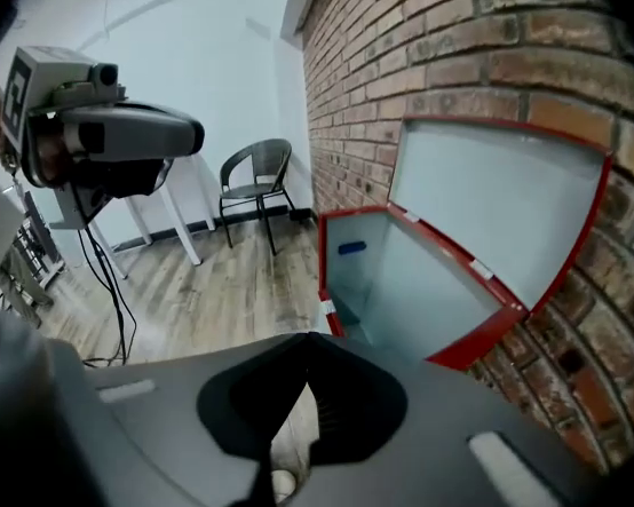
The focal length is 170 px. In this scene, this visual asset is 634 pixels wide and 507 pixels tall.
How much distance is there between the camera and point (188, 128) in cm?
8.1

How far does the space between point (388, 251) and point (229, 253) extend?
1090 millimetres

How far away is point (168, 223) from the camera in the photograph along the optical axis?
4.344ft

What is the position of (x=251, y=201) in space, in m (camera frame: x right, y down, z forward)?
(-0.588, -0.462, 1.450)

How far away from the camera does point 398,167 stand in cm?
35.5

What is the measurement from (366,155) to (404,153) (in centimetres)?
19.1

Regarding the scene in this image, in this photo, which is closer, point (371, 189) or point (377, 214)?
point (377, 214)

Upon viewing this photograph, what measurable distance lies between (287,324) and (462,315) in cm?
64.3

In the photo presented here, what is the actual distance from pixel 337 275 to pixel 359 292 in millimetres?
142

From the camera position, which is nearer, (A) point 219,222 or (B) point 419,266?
(B) point 419,266

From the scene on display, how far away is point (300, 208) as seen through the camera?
146.0 cm

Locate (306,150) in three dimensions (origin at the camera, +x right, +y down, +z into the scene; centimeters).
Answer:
(-7.9, -78.0, 118.9)

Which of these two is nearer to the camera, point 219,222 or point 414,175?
point 414,175

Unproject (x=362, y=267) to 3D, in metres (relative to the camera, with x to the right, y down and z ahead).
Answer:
(0.131, 0.040, 0.492)

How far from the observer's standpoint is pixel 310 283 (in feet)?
2.980

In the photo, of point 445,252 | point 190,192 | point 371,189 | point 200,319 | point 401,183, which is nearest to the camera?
point 445,252

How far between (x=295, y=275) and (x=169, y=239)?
1.404 metres

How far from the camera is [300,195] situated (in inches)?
55.05

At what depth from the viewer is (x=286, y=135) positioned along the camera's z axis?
1.109 m

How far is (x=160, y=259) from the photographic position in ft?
3.702

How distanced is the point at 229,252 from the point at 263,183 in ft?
1.834

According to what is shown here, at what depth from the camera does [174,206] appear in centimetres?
80.6

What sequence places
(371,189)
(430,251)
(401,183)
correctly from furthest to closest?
1. (371,189)
2. (401,183)
3. (430,251)
